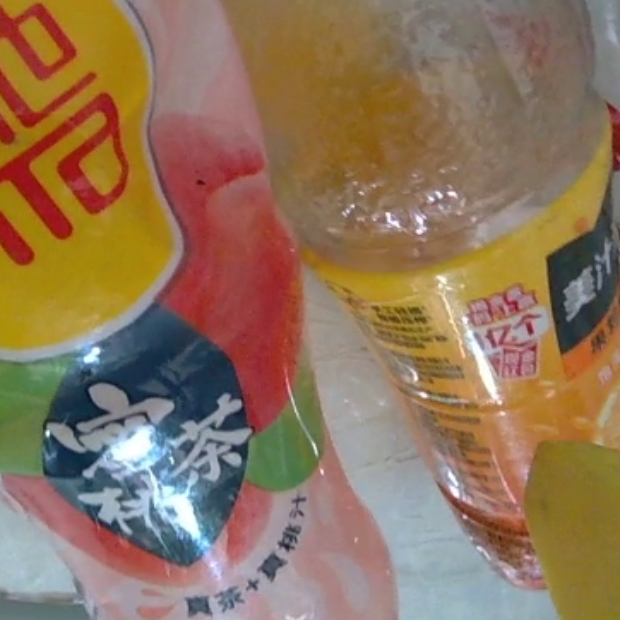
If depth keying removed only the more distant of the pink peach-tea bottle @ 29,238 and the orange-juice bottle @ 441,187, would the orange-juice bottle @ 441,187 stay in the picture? no
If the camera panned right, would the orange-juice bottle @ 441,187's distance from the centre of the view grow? no
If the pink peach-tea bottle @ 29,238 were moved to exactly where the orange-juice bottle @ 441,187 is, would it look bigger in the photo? no
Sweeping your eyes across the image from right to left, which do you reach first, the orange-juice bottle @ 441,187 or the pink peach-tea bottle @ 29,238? the orange-juice bottle
